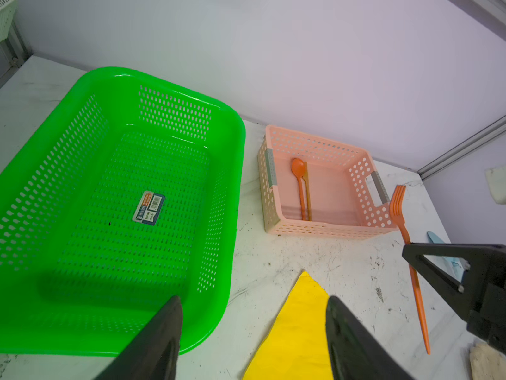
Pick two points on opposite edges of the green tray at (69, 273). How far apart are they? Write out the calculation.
True size ≈ 37.4 cm
Edge pixels: (96, 355), (105, 67)
Size in the image = √((105 − 96)² + (355 − 67)²) = 288 px
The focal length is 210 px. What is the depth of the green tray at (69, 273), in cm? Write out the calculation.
Distance = focal length × true size ÷ size in the image = 210 × 37.4 ÷ 288 = 27.3 cm
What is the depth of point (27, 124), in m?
0.360
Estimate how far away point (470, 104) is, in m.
0.577
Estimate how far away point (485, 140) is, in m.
0.646
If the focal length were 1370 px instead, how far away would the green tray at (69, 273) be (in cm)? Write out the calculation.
Distance = focal length × true size ÷ size in the image = 1370 × 37.4 ÷ 288 = 177.9 cm
